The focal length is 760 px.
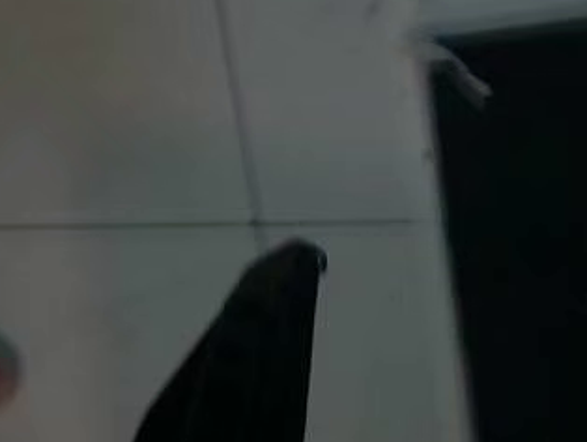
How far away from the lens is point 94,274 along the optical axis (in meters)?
0.886

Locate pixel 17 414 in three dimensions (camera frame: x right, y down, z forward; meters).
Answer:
(-0.325, 0.228, 0.985)

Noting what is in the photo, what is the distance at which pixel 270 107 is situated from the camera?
72.6 cm

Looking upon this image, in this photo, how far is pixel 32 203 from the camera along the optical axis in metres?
0.885

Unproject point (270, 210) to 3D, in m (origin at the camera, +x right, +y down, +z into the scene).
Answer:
(-0.022, -0.011, 0.771)

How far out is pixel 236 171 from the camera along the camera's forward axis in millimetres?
771

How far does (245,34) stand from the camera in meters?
0.707

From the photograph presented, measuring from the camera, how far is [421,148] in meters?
0.653

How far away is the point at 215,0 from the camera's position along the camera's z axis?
0.708 meters

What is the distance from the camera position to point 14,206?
89.4cm

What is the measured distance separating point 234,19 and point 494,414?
17.76 inches

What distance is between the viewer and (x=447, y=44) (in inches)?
23.80

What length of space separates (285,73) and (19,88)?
0.320m

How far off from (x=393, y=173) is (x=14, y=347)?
51.3cm

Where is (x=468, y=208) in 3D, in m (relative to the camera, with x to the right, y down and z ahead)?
(0.152, -0.010, 0.655)
